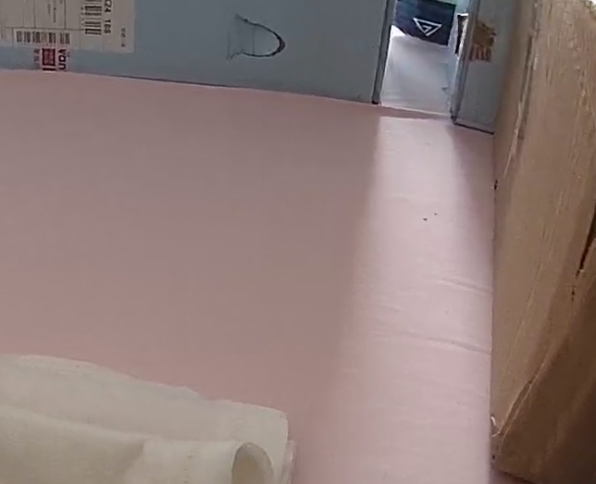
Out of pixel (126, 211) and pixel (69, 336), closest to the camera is pixel (69, 336).
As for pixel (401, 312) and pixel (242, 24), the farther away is pixel (242, 24).
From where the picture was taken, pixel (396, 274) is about 29.8 cm away.
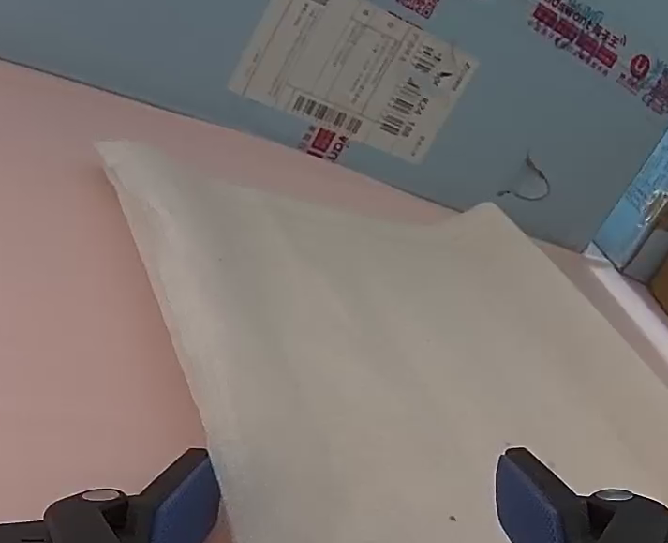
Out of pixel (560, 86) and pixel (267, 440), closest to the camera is pixel (267, 440).
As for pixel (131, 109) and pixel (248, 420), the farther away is pixel (131, 109).
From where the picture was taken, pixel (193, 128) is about 35.4 cm away.
